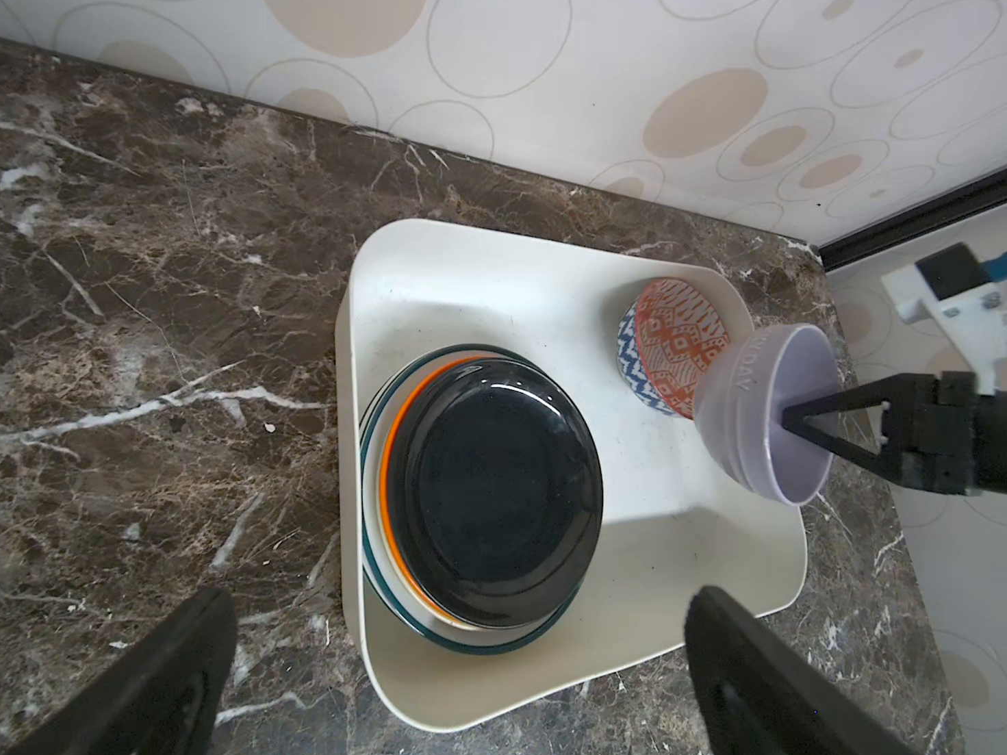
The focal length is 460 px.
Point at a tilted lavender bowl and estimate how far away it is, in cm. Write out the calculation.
Position in the image: (753, 432)
Endpoints: (756, 492), (775, 325)
Span in the image = sqrt((775 - 756)**2 + (492 - 325)**2) = 168 px
Physical span ~ 10.6 cm
Distance = focal length * physical span / span in the image = 460 * 10.6 / 168 = 29.0 cm
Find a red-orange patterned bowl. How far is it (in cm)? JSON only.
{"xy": [672, 348], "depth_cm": 38.8}
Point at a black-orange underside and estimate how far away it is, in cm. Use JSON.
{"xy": [494, 491], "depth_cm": 29.4}
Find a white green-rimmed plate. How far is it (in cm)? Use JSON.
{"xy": [376, 567], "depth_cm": 25.4}
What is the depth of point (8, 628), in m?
0.21
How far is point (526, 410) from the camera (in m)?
0.31
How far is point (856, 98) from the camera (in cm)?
42.7
